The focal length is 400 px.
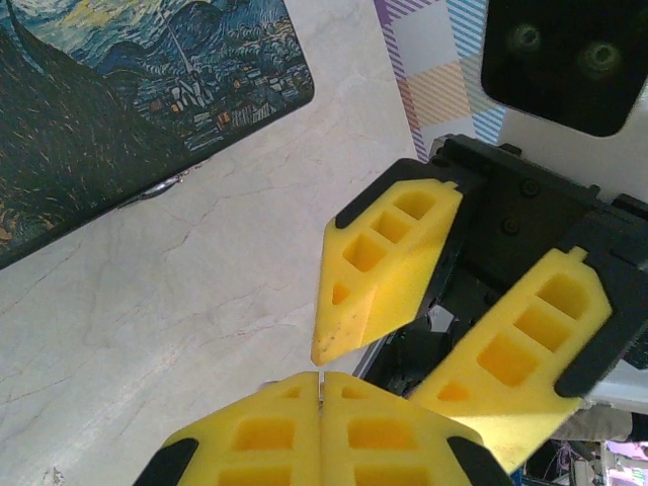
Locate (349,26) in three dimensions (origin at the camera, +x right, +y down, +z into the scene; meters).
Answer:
(0.040, -0.277, 0.502)

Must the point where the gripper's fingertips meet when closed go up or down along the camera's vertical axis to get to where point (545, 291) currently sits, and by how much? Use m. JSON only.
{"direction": "up", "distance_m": 0.023}

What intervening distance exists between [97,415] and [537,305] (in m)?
0.24

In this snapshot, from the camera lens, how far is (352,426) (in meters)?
0.07

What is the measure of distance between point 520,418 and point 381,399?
0.03 meters

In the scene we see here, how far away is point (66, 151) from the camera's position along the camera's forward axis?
0.15 m

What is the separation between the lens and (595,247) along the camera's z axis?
0.10 meters

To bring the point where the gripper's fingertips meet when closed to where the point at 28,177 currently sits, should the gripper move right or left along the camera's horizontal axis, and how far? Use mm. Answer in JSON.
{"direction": "left", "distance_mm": 105}

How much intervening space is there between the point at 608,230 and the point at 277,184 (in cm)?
29.6

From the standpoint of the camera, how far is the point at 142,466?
0.25 m

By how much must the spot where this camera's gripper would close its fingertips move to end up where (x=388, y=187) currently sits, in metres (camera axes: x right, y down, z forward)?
(0.022, -0.053, 0.035)

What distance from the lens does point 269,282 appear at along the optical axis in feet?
1.17

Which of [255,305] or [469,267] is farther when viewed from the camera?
[255,305]

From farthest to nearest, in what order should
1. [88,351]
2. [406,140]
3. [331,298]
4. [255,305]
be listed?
1. [406,140]
2. [255,305]
3. [88,351]
4. [331,298]

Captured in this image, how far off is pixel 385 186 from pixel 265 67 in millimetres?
157

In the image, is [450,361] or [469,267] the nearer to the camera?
[450,361]

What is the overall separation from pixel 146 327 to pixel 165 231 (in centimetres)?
6.6

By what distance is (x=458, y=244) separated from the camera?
147mm

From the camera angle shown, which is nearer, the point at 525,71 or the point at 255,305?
the point at 525,71

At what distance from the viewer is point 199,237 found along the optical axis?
30.0cm

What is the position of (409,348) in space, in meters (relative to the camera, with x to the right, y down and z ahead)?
(0.116, 0.133, 0.505)

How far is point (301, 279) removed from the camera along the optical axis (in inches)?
15.36

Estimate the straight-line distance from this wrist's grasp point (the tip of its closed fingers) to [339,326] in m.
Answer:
0.02

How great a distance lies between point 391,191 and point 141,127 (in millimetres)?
120

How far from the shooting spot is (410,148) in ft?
2.05

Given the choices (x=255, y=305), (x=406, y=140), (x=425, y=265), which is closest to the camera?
(x=425, y=265)

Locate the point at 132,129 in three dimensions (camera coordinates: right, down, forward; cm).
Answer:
(-8.2, -5.1, 17.4)
